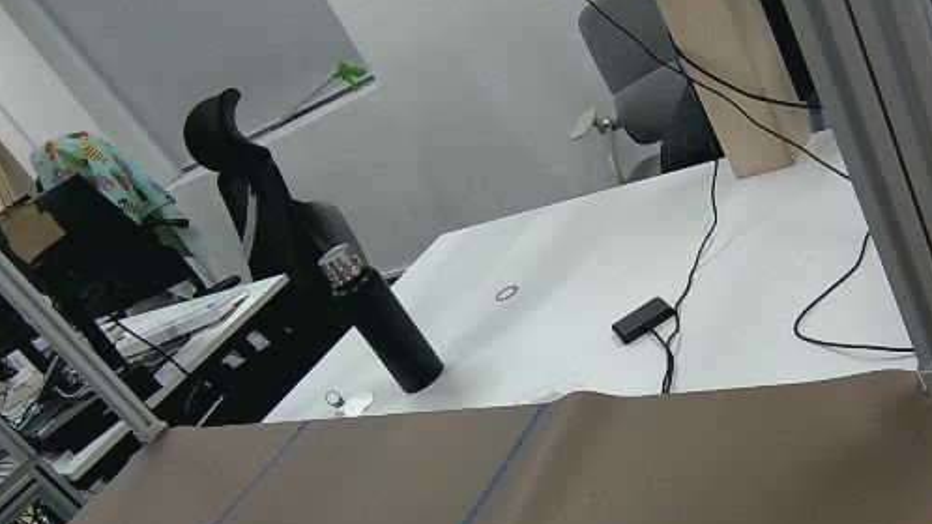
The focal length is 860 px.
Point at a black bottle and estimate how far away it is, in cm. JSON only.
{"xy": [369, 304], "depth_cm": 117.9}
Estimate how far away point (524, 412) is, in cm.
83.9
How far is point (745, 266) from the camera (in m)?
1.074
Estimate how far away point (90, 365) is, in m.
1.251
